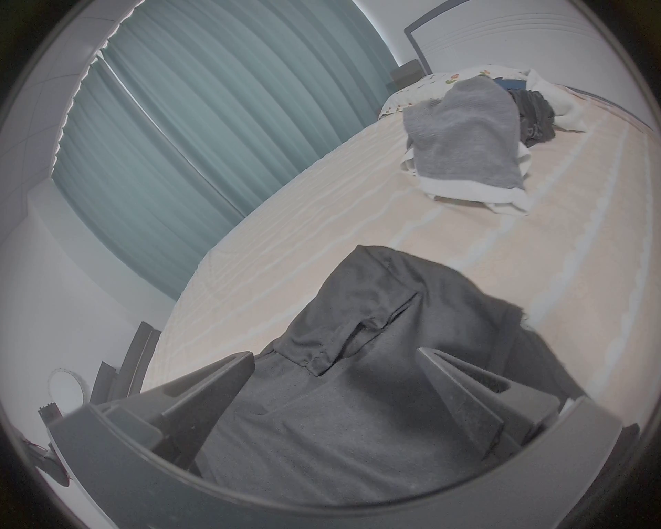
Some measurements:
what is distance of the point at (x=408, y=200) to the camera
Approximately 24.7 cm
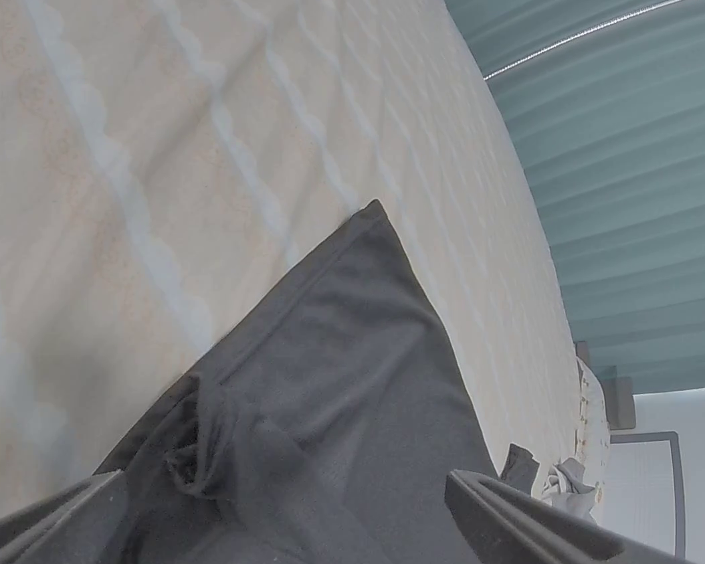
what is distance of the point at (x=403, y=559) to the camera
Approximately 21.9 cm
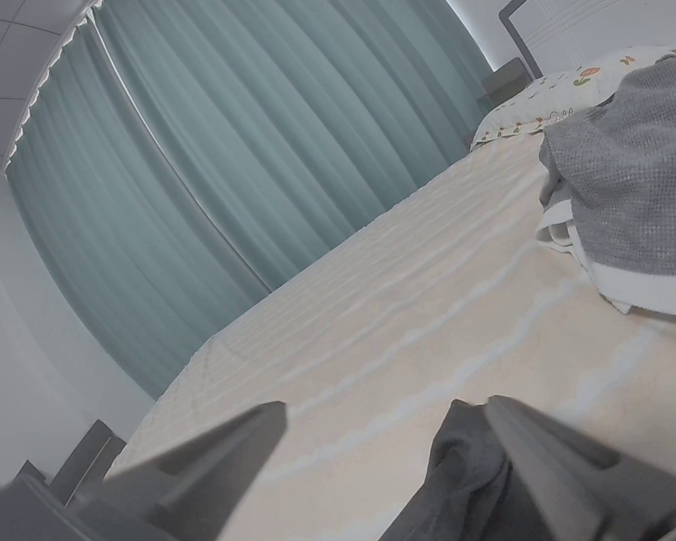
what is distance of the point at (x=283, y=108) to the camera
Approximately 119.1 cm
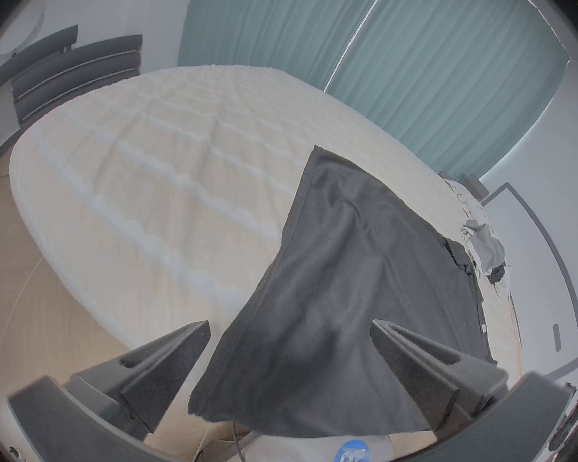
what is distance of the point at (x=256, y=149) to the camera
Approximately 25.4 cm
